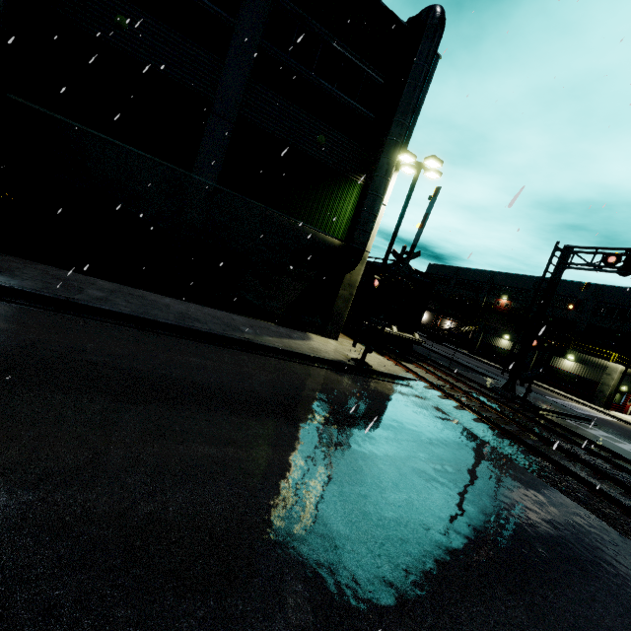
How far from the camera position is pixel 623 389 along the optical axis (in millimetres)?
34500

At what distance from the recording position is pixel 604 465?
1098cm

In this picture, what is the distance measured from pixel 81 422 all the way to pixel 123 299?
7022 mm

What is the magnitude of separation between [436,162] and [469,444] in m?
12.3

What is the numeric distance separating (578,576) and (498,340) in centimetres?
4551

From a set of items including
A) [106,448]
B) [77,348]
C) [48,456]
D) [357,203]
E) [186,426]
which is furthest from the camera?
[357,203]

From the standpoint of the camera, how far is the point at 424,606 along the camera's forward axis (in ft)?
11.2

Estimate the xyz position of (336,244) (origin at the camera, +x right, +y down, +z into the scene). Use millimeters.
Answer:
(1064, -3588, 15836)

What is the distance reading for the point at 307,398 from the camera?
810 centimetres

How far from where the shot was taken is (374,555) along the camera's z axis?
386cm

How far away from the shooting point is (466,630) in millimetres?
3305

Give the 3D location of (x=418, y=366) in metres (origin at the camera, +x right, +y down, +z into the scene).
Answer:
(5.69, 2.80, 17.42)

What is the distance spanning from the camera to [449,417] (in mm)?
10914

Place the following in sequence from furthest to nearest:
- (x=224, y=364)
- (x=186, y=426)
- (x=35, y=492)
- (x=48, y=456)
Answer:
1. (x=224, y=364)
2. (x=186, y=426)
3. (x=48, y=456)
4. (x=35, y=492)

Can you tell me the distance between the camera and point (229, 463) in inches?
181

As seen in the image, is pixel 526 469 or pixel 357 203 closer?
pixel 526 469

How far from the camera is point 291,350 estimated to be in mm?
11281

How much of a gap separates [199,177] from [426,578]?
13643mm

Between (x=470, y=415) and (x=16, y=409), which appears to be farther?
(x=470, y=415)

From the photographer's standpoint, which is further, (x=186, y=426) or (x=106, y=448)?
(x=186, y=426)

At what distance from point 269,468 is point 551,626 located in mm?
3889

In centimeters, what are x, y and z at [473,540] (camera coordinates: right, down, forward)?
(240, 342, 479)

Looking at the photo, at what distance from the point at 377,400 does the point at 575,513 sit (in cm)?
511
